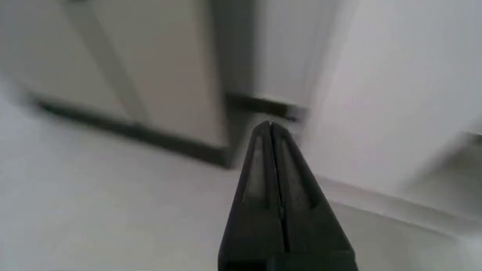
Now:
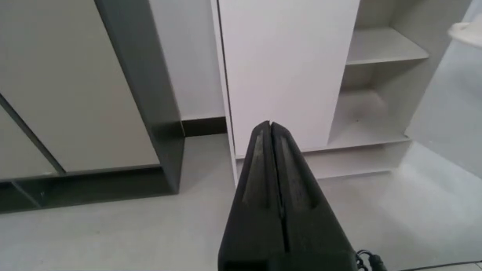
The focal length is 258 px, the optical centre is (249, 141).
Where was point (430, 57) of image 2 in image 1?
out of view
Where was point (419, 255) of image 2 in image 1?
out of view
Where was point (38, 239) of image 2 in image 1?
[119, 209]
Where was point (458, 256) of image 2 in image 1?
out of view
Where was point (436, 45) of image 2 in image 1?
out of view
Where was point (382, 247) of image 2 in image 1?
out of view
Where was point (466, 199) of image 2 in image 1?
out of view
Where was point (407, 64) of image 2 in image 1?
out of view
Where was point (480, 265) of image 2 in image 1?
out of view
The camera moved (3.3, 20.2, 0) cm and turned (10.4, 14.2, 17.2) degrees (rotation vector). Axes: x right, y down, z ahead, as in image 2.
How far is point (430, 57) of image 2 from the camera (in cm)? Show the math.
Same point in image 1: out of view, so can't triangulate
Estimated depth: about 46.1 cm
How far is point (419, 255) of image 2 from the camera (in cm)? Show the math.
Same point in image 1: out of view, so can't triangulate
Estimated depth: about 49.3 cm
